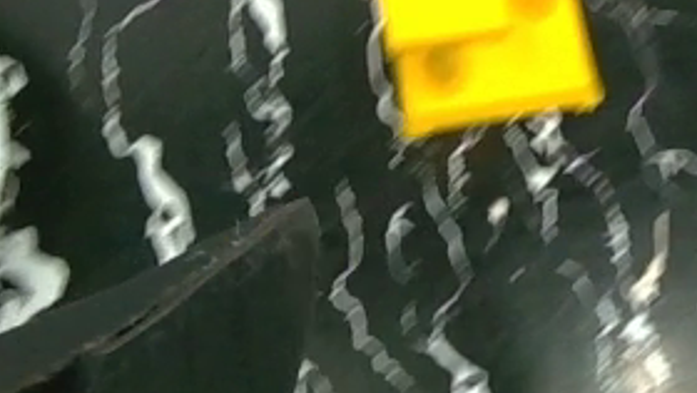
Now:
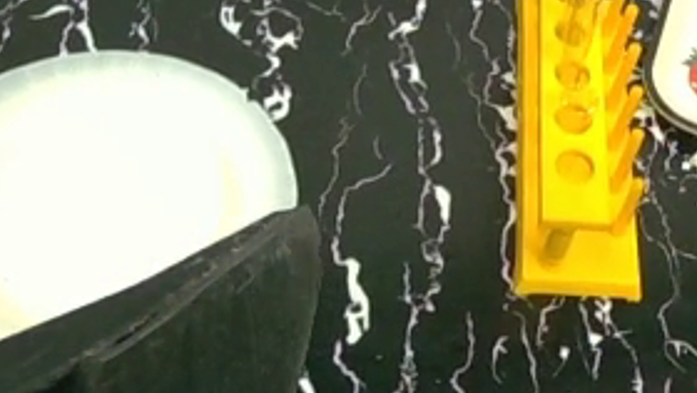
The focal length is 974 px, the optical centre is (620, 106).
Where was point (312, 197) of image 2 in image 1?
[55, 58]
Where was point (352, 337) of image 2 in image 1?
[167, 261]
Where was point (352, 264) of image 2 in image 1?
[146, 148]
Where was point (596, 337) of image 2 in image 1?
[541, 176]
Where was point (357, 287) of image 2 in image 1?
[161, 181]
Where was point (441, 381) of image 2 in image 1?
[321, 297]
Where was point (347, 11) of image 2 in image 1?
out of view
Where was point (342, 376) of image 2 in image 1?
hidden
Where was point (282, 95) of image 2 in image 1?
out of view
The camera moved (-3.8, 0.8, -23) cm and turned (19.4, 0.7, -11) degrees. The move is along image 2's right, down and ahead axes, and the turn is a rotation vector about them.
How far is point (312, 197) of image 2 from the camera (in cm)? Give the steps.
Same point in image 1: (55, 58)
Lens distortion: small
With the camera's turn undone = (55, 58) rotated by (-19.4, -0.7, 11) degrees = (14, 280)
Parallax in x = 14 - 312 = -298 px
Pixels from centre = 14 - 620 = -606 px
Depth = (focal length × move right - pixels from centre × move ahead) / parallax = (974 × (-3.8) - (-606) × (-23)) / (-298) = (-3701.2 - 13938) / (-298) = -17639.2 / (-298) = 59.2 cm
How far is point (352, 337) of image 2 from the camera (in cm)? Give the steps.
Same point in image 1: (167, 261)
Lens distortion: small
With the camera's turn undone = (167, 261) rotated by (-19.4, -0.7, 11) degrees = (46, 526)
Parallax in x = 46 - 352 = -306 px
Pixels from centre = 46 - 620 = -574 px
Depth = (focal length × move right - pixels from centre × move ahead) / parallax = (974 × (-3.8) - (-574) × (-23)) / (-306) = (-3701.2 - 13202) / (-306) = -16903.2 / (-306) = 55.2 cm
